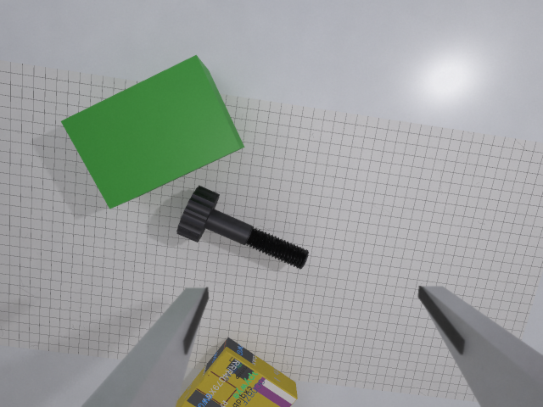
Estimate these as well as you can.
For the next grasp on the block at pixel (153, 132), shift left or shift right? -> left
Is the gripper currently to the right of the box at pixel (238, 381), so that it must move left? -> yes
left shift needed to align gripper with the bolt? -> yes
